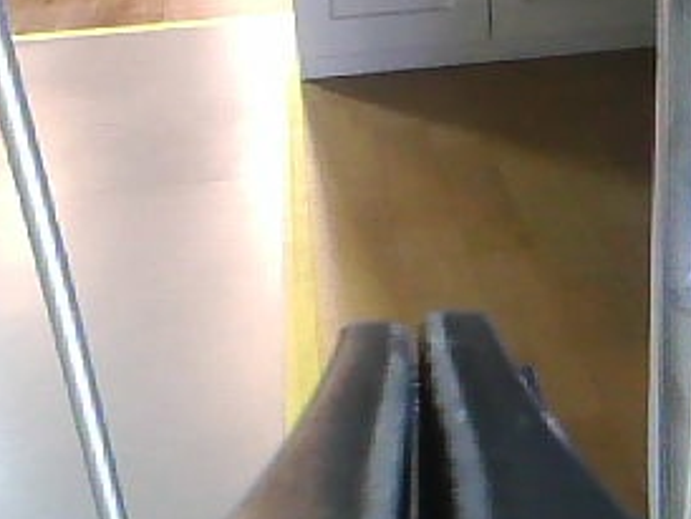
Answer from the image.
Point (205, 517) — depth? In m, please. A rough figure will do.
roughly 1.63 m
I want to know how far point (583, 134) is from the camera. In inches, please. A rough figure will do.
roughly 99 in
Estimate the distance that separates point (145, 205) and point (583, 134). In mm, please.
roughly 894 mm
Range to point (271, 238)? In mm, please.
roughly 2282 mm
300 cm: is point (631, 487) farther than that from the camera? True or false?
false
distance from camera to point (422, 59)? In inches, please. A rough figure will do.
roughly 118 in
